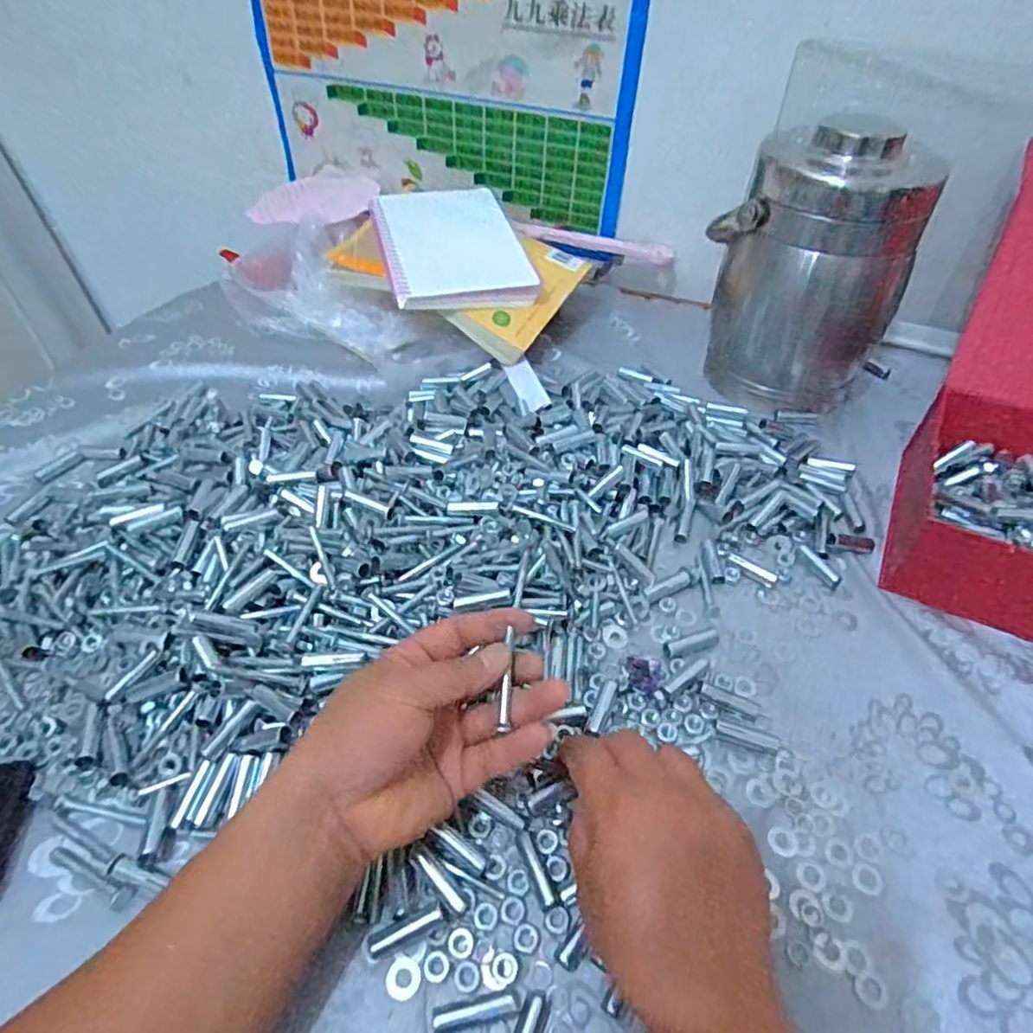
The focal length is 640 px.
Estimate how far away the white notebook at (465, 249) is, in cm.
70.3
